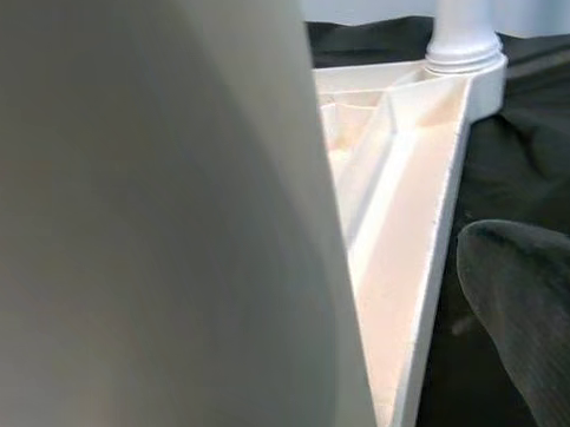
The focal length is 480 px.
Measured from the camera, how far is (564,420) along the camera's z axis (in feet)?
0.228

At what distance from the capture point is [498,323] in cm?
8.5

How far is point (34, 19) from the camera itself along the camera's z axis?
0.406ft

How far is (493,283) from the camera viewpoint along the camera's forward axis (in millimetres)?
86

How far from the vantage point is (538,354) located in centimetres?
7.4

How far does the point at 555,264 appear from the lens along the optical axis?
3.02 inches
